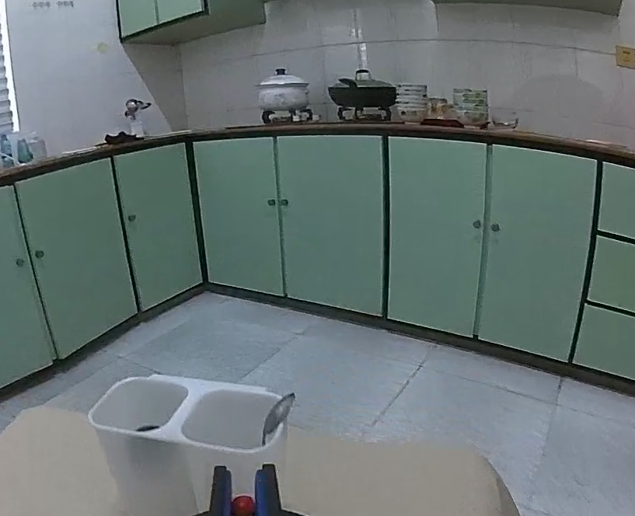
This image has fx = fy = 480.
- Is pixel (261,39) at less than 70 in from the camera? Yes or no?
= No.
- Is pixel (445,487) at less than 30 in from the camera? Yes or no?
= Yes.
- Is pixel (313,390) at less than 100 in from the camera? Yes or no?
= Yes.
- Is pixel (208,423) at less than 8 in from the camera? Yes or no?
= No.
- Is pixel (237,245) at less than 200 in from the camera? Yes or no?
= Yes.
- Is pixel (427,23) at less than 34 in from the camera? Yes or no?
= No.
